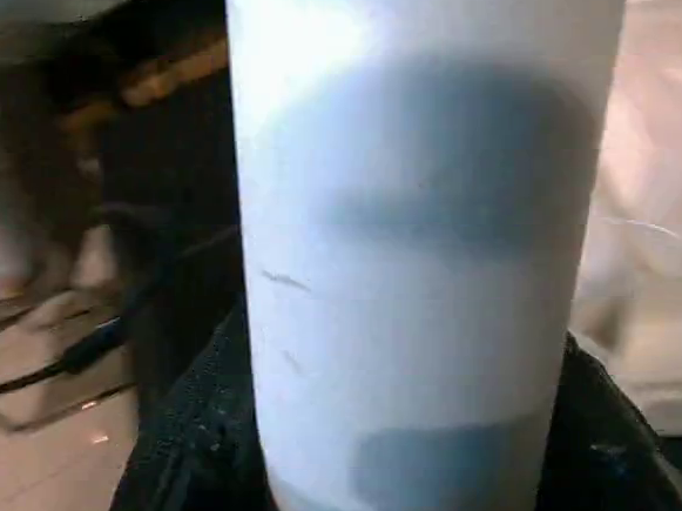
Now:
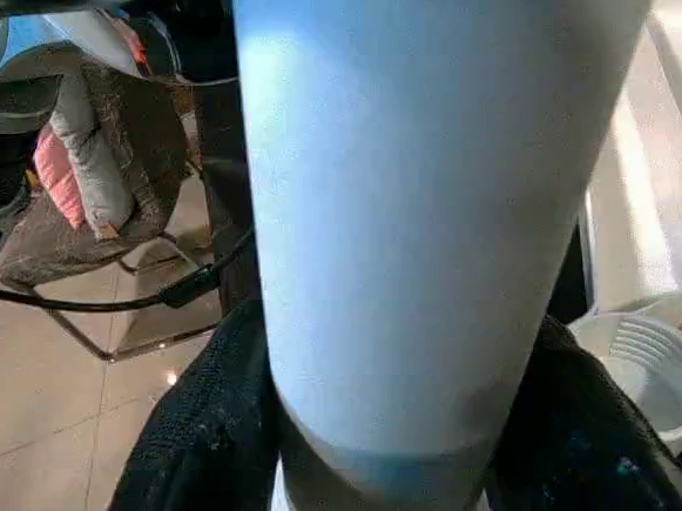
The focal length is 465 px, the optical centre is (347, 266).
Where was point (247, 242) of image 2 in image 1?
[157, 288]
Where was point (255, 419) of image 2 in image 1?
on the gripper
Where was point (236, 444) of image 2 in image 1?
on the gripper
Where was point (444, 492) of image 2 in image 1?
out of view
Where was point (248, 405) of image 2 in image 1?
on the gripper
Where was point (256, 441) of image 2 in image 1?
on the gripper
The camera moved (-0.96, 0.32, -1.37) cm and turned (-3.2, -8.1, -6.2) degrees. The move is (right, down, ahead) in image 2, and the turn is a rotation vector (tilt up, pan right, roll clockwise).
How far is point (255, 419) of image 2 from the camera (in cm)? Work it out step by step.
Match in image 1: it moves with the camera, so can't triangulate
Estimated depth ≈ 6.8 cm
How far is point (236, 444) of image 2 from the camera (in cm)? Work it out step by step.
Match in image 1: it moves with the camera, so can't triangulate
Estimated depth ≈ 6.5 cm
